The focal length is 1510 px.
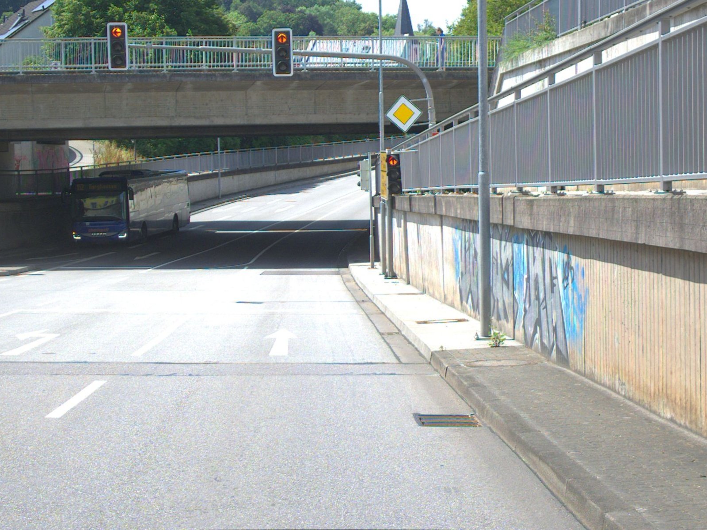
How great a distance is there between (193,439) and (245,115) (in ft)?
143

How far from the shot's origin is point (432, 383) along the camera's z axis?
15320 millimetres

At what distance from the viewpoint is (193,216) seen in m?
72.7

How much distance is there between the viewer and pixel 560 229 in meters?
14.9

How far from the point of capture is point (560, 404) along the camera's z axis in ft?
40.1

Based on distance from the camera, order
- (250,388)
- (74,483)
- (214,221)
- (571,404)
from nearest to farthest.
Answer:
(74,483) → (571,404) → (250,388) → (214,221)

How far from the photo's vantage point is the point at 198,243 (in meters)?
64.9

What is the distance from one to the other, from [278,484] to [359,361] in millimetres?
8815

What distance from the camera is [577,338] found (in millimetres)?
14531

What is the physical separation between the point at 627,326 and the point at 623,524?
523 centimetres

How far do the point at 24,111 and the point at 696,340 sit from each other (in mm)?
45070

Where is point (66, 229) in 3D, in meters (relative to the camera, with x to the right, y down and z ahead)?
(-12.79, -1.59, 67.24)

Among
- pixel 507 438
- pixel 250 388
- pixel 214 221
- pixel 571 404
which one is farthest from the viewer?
pixel 214 221

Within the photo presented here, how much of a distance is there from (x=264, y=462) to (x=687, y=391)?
2904mm

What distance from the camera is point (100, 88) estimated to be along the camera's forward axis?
5218 centimetres

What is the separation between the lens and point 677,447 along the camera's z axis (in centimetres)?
964

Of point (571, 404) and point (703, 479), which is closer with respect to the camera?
point (703, 479)

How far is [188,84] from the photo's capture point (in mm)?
51829

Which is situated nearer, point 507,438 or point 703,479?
point 703,479

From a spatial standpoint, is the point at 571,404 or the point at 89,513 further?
the point at 571,404

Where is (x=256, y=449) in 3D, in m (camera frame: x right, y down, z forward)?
(-0.68, 1.29, 10.68)

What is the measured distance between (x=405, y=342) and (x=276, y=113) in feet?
113

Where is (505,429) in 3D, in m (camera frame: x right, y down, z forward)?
(1.14, 1.22, 11.38)
